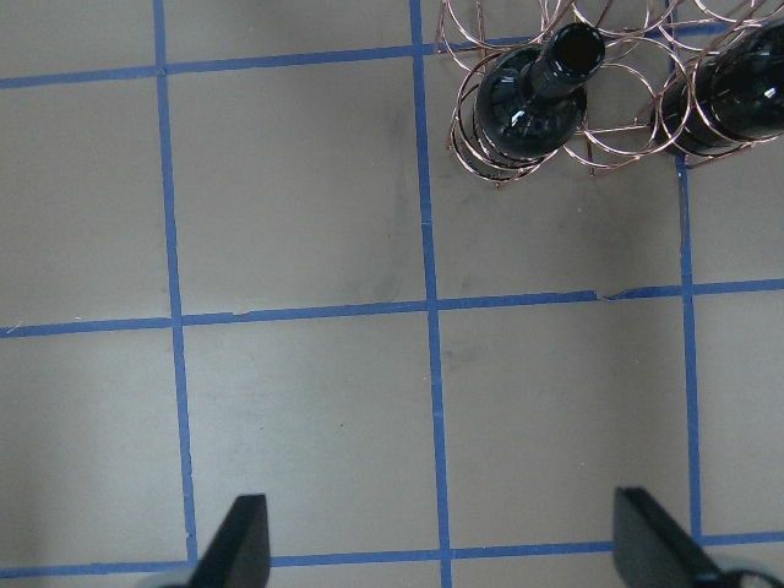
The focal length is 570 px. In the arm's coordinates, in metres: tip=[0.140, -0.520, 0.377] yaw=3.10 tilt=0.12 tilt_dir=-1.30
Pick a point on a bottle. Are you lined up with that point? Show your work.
Bottle: pixel (532, 101)
Where the gripper would land: (424, 364)
Gap right in the picture ≈ 0.067 m
Gap up in the picture ≈ 0.180 m
Picture right, in the arm's axes = (cos(yaw), sin(yaw)) = (cos(3.10), sin(3.10)) = (-0.999, 0.042)
Picture up, in the arm's axes = (-sin(yaw), cos(yaw)) = (-0.042, -0.999)
Move = gap right × picture right + gap up × picture up = 0.067 × (-0.999, 0.042) + 0.180 × (-0.042, -0.999) = (-0.074, -0.177) m
Goal = tip + move = (0.140, -0.520) + (-0.074, -0.177) = (0.066, -0.697) m
Length of the move = √((-0.074)² + (-0.177)²) = 0.192 m
Lined up (within 0.02 m)? 0.192 ≥ 0.02, so no
